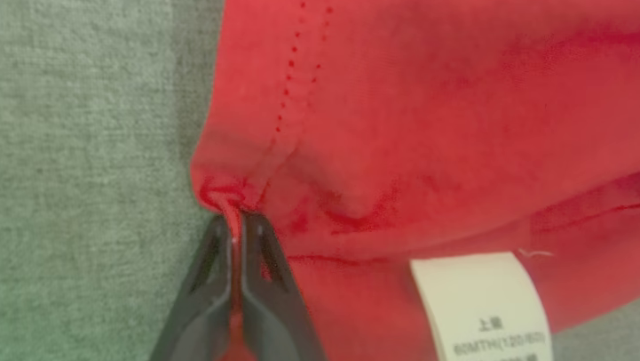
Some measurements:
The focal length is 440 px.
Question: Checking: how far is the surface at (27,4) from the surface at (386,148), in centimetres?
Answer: 8.2 centimetres.

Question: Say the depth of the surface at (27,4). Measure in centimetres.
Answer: 7.4 centimetres.

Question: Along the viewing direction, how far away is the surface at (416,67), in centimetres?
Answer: 10.7 centimetres.

